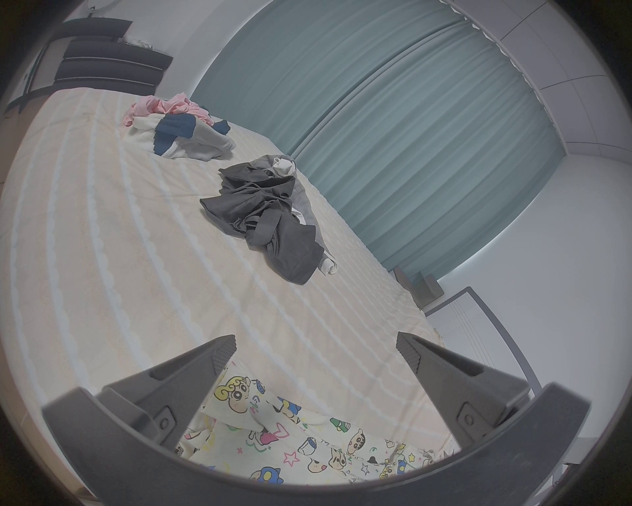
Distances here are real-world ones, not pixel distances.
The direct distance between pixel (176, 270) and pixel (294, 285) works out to 25 centimeters.
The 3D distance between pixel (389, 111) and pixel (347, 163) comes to 55 centimeters.
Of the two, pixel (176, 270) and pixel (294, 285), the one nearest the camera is pixel (176, 270).
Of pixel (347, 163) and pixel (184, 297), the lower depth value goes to pixel (184, 297).
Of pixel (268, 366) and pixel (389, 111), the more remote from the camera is pixel (389, 111).
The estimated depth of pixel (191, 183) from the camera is 34 centimeters.
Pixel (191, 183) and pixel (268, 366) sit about 42 centimeters from each other.
